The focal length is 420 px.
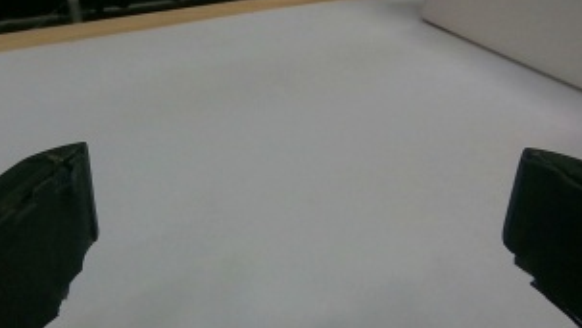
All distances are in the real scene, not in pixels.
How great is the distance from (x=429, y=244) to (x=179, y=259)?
0.13 metres

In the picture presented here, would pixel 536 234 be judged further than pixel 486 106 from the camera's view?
No

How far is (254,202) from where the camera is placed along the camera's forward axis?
0.24m

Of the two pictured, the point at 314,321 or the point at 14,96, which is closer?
the point at 314,321

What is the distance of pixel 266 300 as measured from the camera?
0.631 feet

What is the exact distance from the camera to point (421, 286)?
20.8 centimetres

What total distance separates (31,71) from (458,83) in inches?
14.52

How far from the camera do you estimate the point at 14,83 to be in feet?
1.02

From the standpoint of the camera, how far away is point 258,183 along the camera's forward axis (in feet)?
0.83

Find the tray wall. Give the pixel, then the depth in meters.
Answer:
[556, 18], 0.381 meters

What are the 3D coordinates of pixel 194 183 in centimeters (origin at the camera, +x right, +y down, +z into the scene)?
(-5.8, 1.1, 24.7)

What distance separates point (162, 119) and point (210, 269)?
13.5 cm

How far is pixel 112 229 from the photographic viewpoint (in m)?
0.21

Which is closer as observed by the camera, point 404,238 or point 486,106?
point 404,238

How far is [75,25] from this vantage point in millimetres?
459

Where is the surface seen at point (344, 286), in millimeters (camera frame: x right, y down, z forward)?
(25, 58, 203)

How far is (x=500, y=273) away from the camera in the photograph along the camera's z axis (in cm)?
22.0

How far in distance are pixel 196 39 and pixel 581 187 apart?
38.6cm
